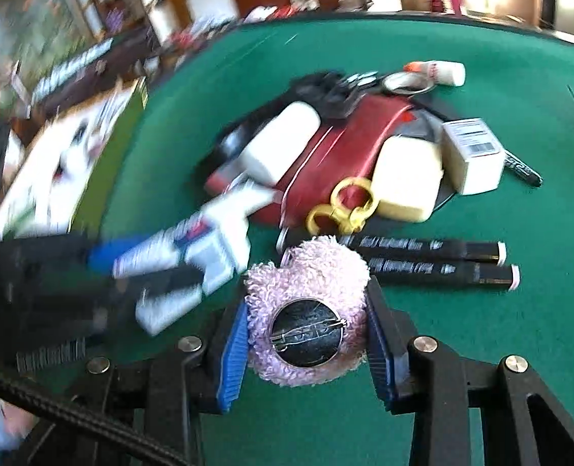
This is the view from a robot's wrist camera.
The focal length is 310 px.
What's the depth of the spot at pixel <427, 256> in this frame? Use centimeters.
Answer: Somewhere near 17.4 centimeters.
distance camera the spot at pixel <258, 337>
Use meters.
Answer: Depth: 0.101 meters.
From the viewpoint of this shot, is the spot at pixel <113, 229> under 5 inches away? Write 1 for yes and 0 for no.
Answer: 0
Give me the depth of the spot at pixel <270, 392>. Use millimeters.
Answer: The depth is 163 millimeters.
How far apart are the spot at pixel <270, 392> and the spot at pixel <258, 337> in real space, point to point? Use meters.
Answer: Straight line: 0.084 meters.
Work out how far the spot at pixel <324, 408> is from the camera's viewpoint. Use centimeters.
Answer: The depth is 15.0 centimeters.
